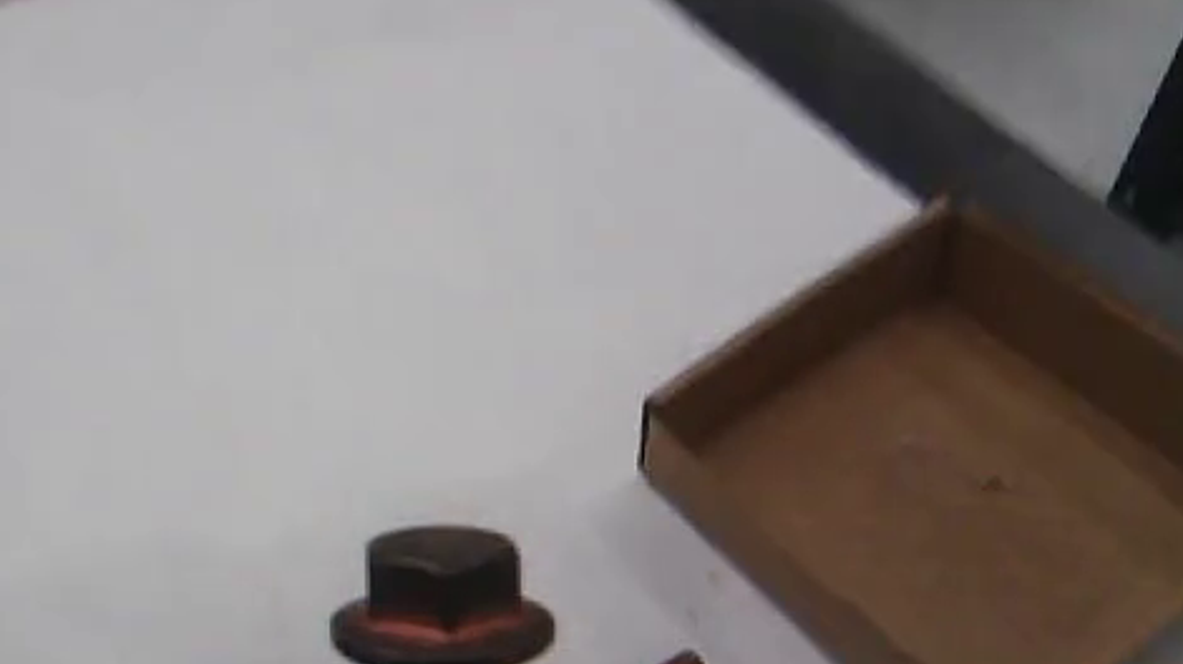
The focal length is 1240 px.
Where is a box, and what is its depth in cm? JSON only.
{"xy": [960, 476], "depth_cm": 46.5}
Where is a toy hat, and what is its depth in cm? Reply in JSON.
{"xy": [444, 604], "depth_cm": 10.5}
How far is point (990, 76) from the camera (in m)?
1.838
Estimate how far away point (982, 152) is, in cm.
62.0
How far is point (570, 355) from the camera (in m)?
0.522
